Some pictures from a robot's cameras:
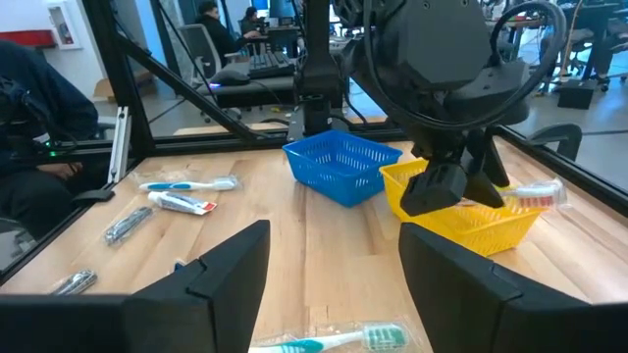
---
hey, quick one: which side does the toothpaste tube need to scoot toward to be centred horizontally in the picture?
Right

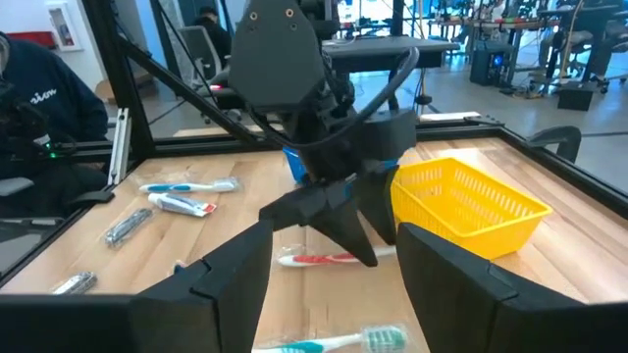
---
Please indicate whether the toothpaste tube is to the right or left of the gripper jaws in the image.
Left

